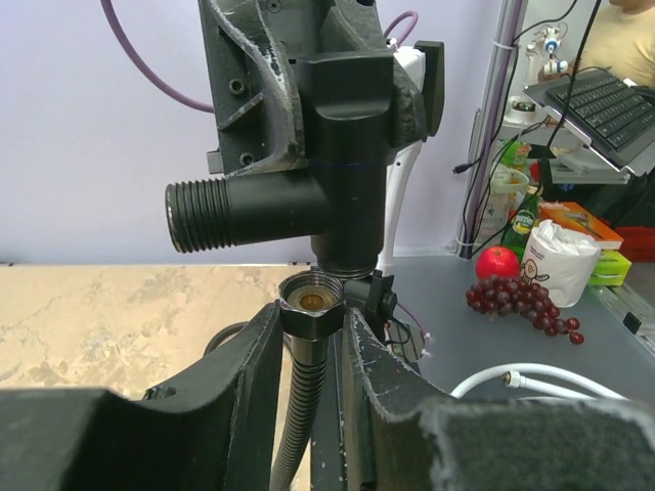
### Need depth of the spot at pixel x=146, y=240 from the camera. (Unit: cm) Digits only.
86.3

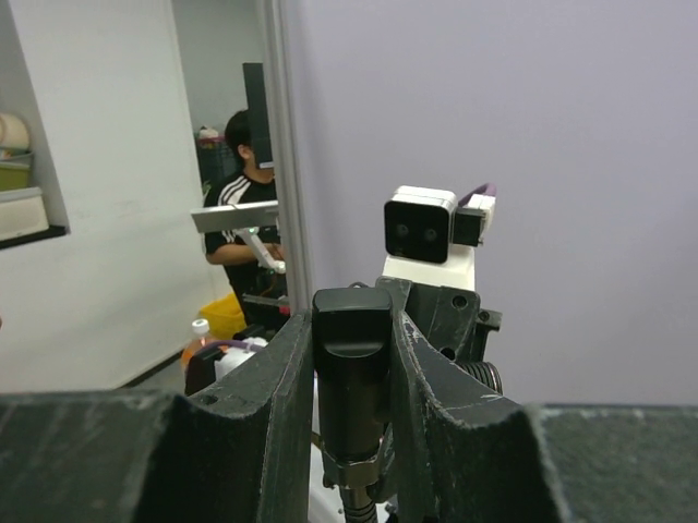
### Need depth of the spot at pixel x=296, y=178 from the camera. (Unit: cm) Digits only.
69.9

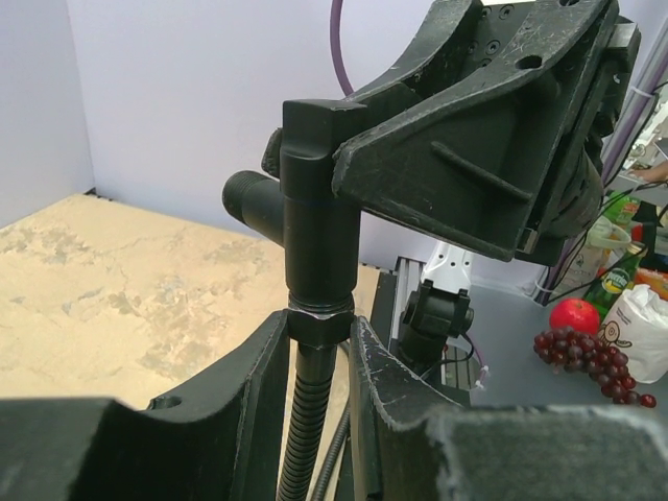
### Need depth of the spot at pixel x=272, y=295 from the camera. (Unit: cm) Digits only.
72.0

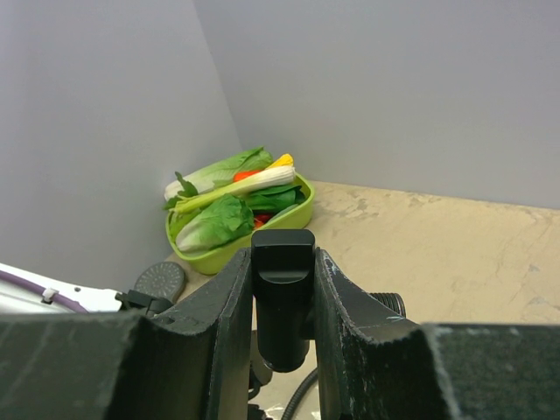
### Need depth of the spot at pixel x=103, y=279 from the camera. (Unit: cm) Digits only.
80.8

